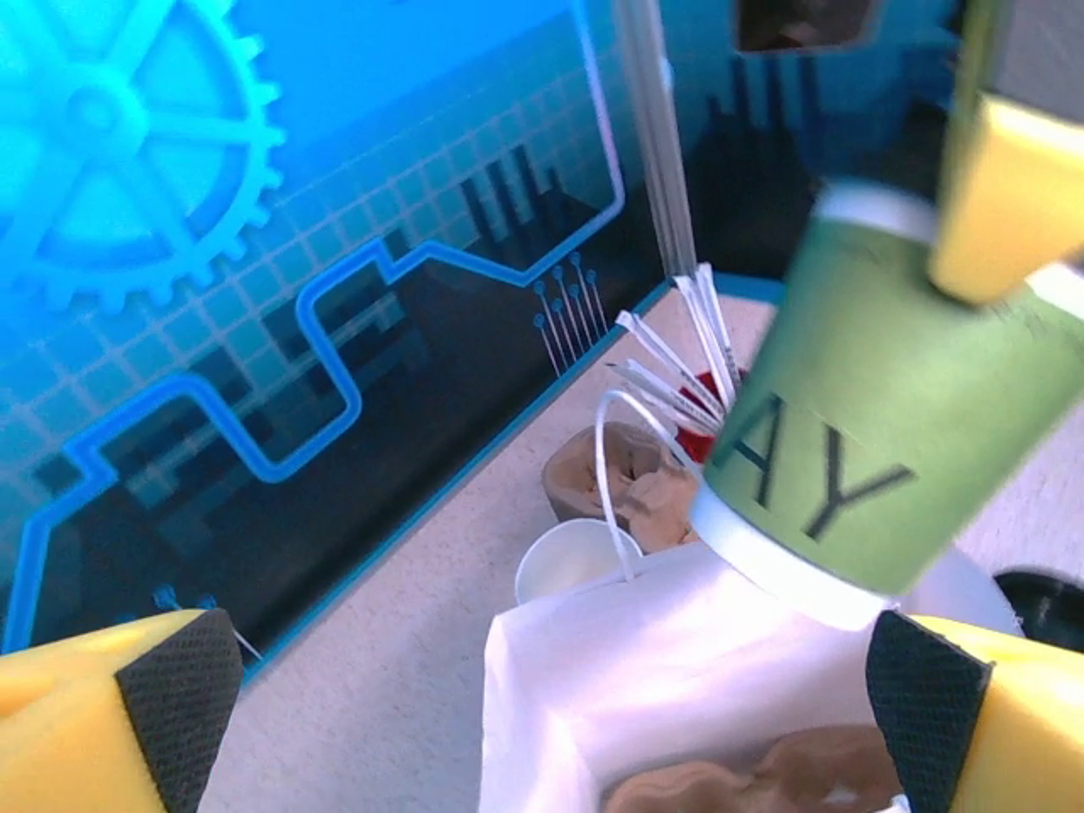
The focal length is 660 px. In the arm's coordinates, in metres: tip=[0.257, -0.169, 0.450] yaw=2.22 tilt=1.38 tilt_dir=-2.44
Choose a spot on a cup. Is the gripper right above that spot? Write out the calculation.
Cup: pixel (881, 425)
Where the gripper would land: below the image
Offset right in the image ≈ 0.072 m
Offset up in the image ≈ 0.070 m
Image right, in the arm's axes = (cos(yaw), sin(yaw)) = (cos(2.22), sin(2.22)) = (-0.605, 0.797)
Image up, in the arm's axes = (-sin(yaw), cos(yaw)) = (-0.797, -0.605)
Move = offset right × image right + offset up × image up = 0.072 × (-0.605, 0.797) + 0.070 × (-0.797, -0.605) = (-0.099, 0.015) m
New position = tip + move = (0.257, -0.169) + (-0.099, 0.015) = (0.158, -0.154) m
Length of the move = √((-0.099)² + 0.015²) = 0.100 m
Lined up (within 0.02 m)? 0.100 ≥ 0.02, so no
